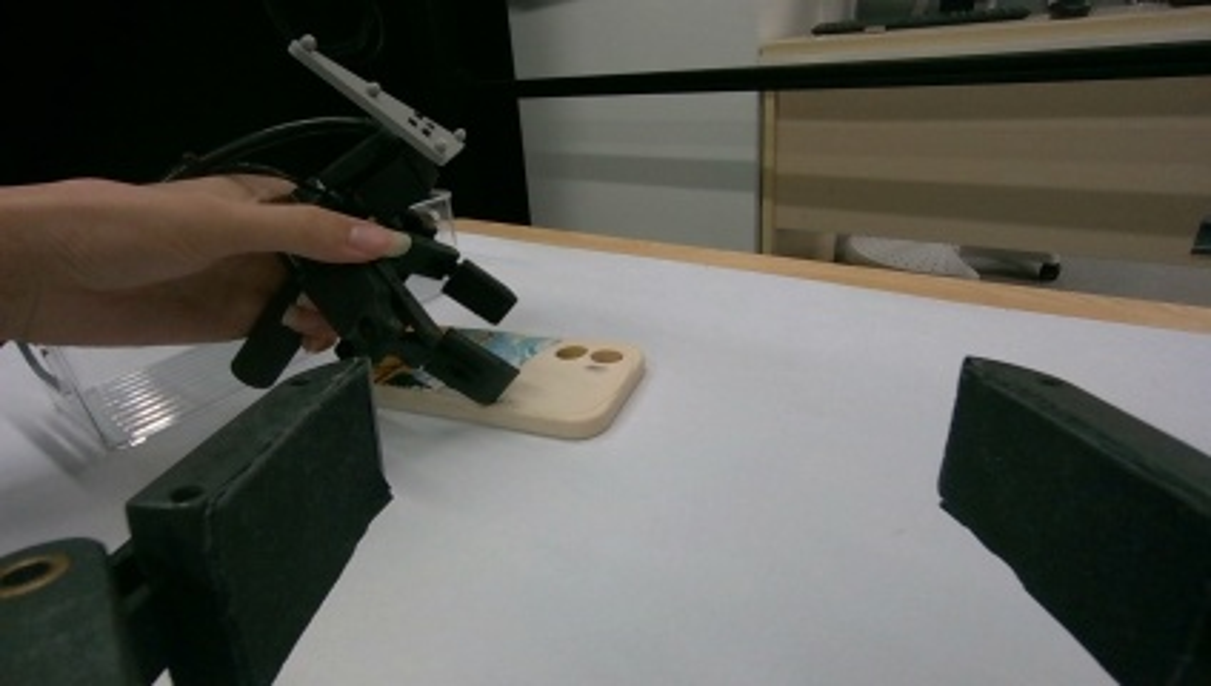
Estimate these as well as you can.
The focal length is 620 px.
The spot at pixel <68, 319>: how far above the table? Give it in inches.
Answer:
3 inches.
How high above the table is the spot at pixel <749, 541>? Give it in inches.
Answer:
0 inches.
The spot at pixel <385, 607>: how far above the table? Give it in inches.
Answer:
0 inches.
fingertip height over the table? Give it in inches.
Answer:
4 inches.
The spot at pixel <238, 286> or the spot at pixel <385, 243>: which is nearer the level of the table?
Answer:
The spot at pixel <238, 286>.
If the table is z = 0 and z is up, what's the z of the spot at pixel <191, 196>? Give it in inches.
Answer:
5 inches.
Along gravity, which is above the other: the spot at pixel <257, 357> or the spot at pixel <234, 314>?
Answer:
The spot at pixel <234, 314>.
